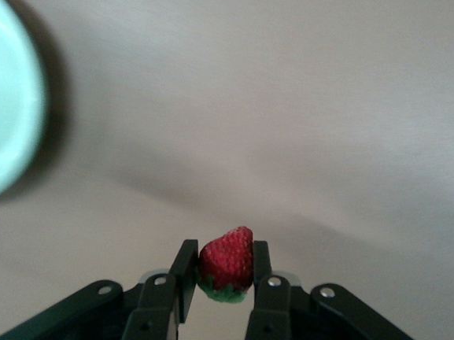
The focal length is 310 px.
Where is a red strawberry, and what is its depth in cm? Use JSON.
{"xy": [226, 261], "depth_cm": 14.0}
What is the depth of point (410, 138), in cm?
23.8
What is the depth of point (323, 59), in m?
0.233
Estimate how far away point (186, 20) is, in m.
0.236
